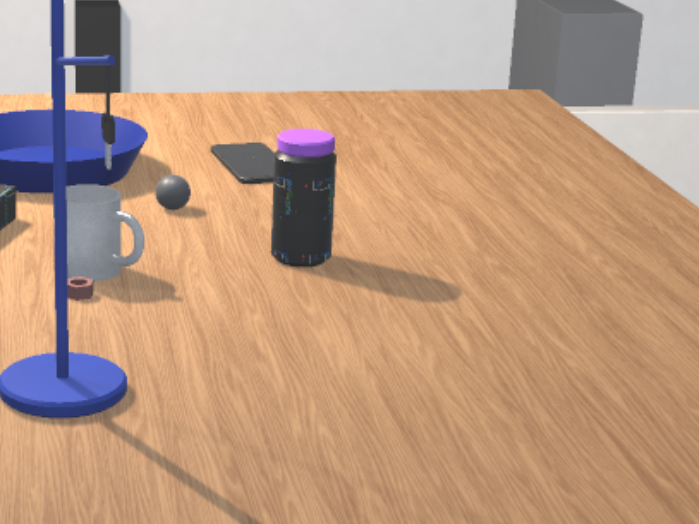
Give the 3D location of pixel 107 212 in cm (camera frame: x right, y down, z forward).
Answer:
(-23.6, -4.9, 149.0)

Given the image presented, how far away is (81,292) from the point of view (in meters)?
1.457

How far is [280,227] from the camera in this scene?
1.564 metres

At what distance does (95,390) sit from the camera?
1.236m

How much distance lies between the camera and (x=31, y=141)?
1.935 metres

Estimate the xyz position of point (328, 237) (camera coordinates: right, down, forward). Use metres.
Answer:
(-0.021, -0.025, 1.577)

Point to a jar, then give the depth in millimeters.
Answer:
(303, 198), 1545 millimeters

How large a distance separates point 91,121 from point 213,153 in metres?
0.162

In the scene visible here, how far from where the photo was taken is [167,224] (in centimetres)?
168.4

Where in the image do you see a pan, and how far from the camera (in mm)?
(16, 143), 1924 mm

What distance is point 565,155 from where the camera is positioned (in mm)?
2023

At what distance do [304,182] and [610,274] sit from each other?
33.0 centimetres

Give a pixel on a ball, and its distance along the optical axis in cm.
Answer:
[172, 191], 170.8 cm

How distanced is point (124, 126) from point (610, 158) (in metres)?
0.624

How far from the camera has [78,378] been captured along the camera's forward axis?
1.256 metres

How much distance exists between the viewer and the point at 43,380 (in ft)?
4.096
